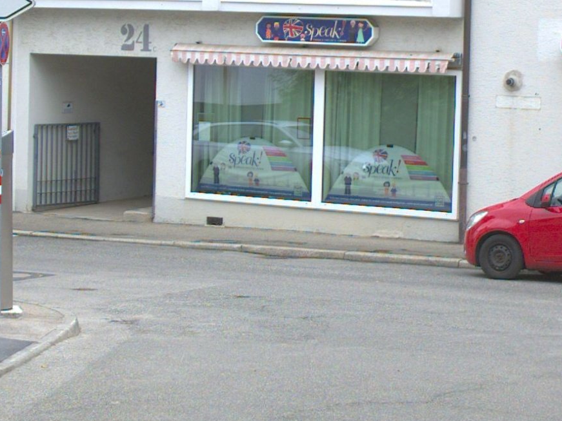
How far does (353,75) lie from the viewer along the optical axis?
108ft

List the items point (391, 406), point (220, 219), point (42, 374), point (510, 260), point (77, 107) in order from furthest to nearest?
point (77, 107), point (220, 219), point (510, 260), point (42, 374), point (391, 406)

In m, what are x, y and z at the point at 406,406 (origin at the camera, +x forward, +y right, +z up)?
(15.83, 0.90, -1.39)

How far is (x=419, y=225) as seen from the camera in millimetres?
32674

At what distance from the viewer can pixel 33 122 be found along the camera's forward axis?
36304 millimetres

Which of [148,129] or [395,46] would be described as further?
[148,129]

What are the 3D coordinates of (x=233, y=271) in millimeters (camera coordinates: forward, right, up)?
(28752, -617, -783)

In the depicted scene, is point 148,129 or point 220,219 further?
point 148,129

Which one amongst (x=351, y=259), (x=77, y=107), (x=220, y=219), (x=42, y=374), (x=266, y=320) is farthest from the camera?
(x=77, y=107)

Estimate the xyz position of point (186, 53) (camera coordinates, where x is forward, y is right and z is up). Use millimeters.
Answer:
(34720, -1488, 2453)

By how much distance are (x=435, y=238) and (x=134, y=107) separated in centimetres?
779

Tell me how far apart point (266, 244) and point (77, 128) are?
18.5 feet

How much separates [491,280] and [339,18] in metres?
6.16

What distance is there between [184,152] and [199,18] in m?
2.11

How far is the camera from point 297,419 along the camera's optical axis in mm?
14510

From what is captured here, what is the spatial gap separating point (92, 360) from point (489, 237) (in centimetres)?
1054

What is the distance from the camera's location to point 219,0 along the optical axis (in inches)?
1334

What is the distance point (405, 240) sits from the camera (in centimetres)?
3278

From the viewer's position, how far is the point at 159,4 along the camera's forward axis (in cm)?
3445

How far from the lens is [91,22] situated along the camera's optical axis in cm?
3562

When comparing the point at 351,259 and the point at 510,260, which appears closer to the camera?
the point at 510,260

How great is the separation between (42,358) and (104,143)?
65.2 ft

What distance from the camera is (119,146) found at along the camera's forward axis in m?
37.9
